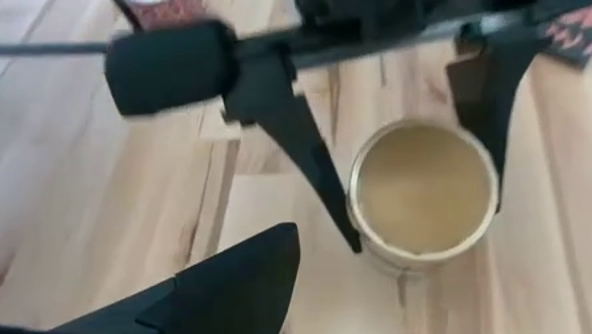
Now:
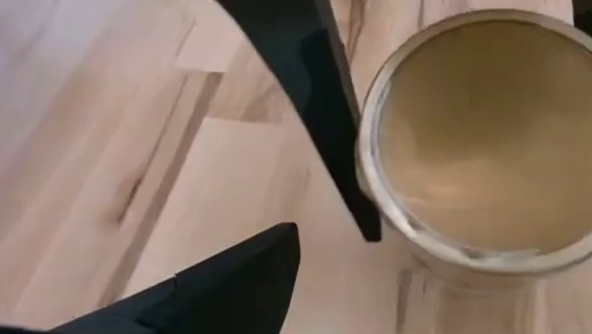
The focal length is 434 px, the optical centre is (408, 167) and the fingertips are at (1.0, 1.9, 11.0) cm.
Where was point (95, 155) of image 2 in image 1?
[156, 212]
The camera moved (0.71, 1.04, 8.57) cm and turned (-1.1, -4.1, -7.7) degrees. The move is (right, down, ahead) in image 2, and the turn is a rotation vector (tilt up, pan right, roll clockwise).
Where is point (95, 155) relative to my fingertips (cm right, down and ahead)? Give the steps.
Same point in image 1: (156, 212)
Lens distortion: small
Corrected for the turn = (156, 212) rotated by (1.1, 4.1, 7.7) degrees = (193, 171)
Parallax in x = 193 − 95 = 98 px
Pixels from centre = 193 − 408 = -215 px
Depth = (focal length × move right − pixels from centre × move ahead) ÷ parallax = (434 × 0.71 − (-215) × 8.57) ÷ 98 = (308.14 − (-1842.55)) ÷ 98 = 2150.69 ÷ 98 = 21.9 cm
Right of the camera ≈ -16.1 cm
Down from the camera ≈ -0.6 cm
From the fingertips = (right, down, depth) − fingertips = (-16.1, -0.6, 21.9) − (1.0, 1.9, 11.0) = (-17.1, -2.5, 10.9) cm
Between the fingers? no
